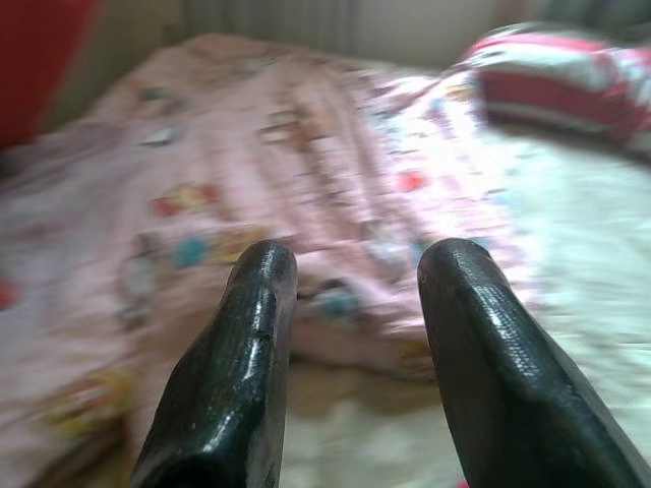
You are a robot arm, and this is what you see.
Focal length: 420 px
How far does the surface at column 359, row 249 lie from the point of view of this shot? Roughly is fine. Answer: about 54 cm
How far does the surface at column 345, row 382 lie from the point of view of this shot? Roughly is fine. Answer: about 47 cm
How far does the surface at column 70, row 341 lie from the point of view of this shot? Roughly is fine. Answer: about 44 cm
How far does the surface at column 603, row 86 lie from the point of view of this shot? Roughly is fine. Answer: about 94 cm
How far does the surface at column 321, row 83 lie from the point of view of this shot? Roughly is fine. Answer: about 112 cm
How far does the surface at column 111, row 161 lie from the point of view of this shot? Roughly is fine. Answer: about 76 cm
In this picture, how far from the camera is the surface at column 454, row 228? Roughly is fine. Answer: about 70 cm
